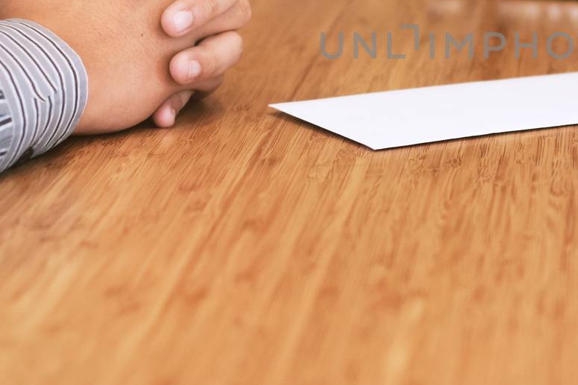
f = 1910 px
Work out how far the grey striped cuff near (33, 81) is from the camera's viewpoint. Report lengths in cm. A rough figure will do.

82 cm

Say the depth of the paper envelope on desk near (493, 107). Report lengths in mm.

892 mm

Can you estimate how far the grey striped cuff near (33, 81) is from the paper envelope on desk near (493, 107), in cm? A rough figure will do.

21 cm

